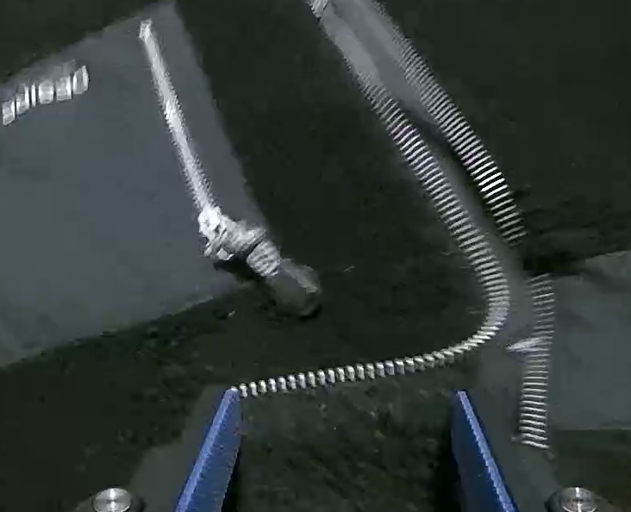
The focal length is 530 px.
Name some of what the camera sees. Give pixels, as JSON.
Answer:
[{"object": "black fleece jacket", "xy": [567, 15]}]

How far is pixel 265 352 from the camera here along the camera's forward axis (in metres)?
0.149

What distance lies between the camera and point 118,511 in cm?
7.5

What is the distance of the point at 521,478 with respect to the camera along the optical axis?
0.284ft

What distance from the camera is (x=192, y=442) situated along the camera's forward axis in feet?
0.339
